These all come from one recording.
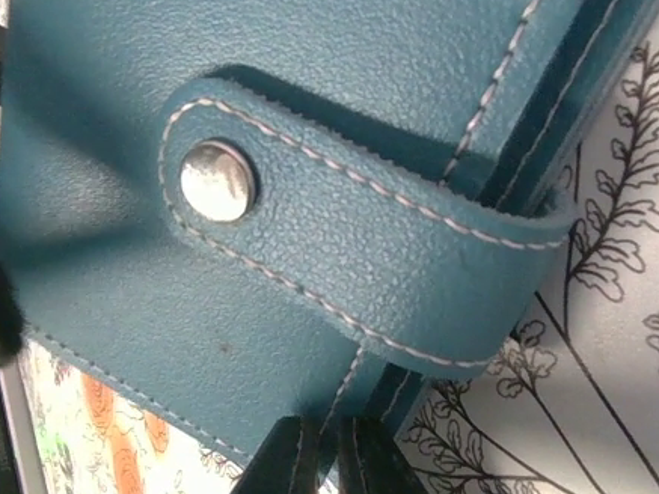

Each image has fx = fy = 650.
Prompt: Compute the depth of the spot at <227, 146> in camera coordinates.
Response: Approx. 2.7 in

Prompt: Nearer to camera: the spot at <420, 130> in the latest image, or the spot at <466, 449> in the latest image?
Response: The spot at <420, 130> in the latest image

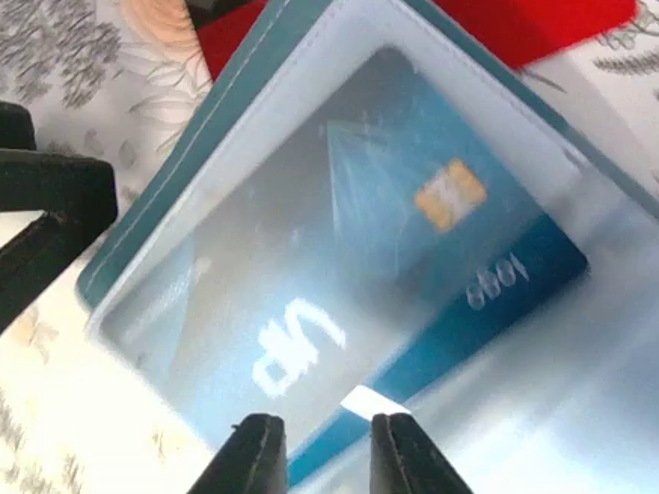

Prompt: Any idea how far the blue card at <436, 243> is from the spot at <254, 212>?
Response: Approx. 1.4 in

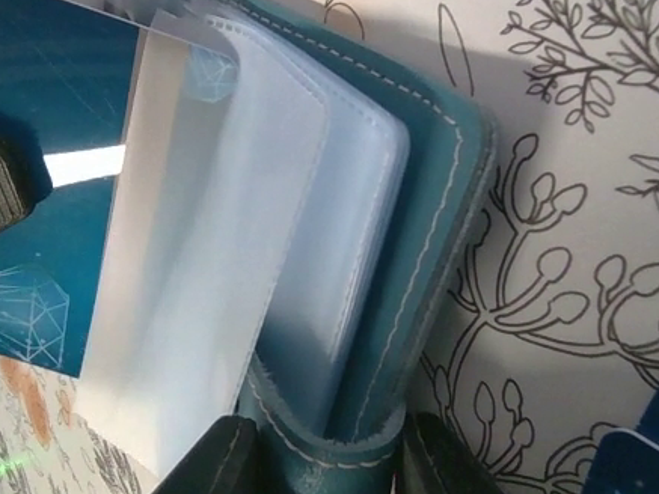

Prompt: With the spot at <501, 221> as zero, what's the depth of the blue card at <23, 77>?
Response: Approx. 1.3 in

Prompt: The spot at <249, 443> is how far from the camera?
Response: Approx. 3.3 in

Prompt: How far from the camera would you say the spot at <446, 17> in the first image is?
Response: Approx. 2.4 in

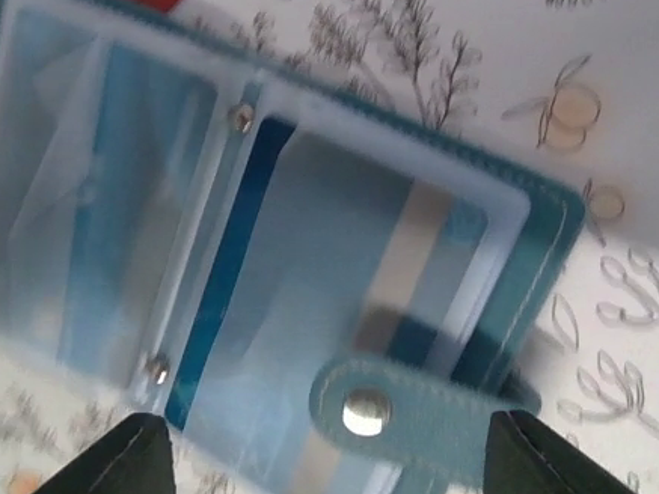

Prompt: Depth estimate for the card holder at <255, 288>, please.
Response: Approx. 5.9 in

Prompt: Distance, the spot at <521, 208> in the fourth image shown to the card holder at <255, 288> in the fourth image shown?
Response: Approx. 2.4 in

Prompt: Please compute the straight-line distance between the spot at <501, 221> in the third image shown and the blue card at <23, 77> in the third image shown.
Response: Approx. 3.5 in

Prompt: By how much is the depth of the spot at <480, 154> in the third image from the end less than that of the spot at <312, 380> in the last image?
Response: 1.1 in

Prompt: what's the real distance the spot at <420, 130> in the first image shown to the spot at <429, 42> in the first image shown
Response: Approx. 0.3 in

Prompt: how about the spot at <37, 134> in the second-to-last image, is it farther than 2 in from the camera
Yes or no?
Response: Yes

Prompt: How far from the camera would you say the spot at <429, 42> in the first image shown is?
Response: Approx. 2.4 in

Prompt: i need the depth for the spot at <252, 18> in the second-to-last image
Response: Approx. 3.9 in

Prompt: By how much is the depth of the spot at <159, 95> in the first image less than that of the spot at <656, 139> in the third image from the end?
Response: 1.6 in

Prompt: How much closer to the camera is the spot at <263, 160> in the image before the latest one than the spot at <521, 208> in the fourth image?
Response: 1.2 in

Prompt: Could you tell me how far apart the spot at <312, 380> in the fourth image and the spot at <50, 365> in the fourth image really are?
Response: Approx. 3.1 in

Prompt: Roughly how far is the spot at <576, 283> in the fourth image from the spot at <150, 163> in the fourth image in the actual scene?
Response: Approx. 3.9 in

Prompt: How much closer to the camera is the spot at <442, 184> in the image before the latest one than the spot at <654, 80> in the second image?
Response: 1.6 in

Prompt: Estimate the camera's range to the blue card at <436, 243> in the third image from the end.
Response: Approx. 4.6 in

